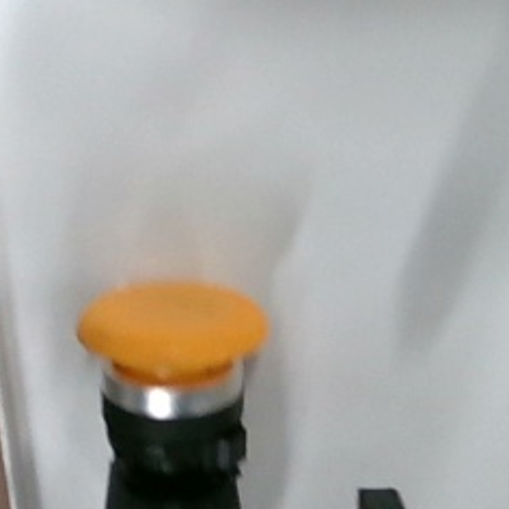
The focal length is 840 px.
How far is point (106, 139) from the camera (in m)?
0.189
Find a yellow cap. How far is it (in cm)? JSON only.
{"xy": [175, 333], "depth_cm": 17.7}
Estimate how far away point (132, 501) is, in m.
0.178
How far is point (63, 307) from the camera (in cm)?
20.2
